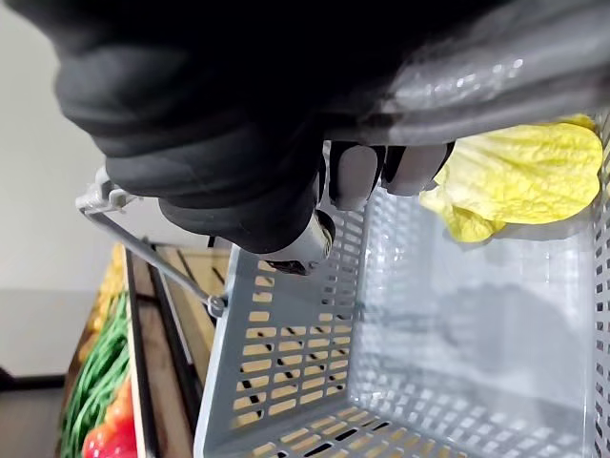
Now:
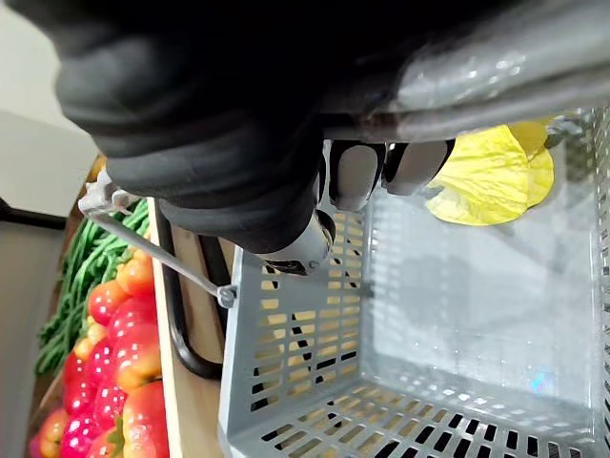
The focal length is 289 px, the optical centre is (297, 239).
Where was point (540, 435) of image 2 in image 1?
out of view
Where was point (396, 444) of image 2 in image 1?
out of view
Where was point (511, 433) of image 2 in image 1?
out of view
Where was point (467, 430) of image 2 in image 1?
out of view
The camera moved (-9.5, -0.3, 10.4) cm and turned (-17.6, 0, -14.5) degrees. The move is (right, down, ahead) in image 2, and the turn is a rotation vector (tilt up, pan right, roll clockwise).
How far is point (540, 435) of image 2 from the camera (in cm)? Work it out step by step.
Same point in image 1: out of view, so can't triangulate
Depth ≈ 22.9 cm
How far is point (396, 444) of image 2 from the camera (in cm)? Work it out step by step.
Same point in image 1: out of view, so can't triangulate
Depth ≈ 22.9 cm
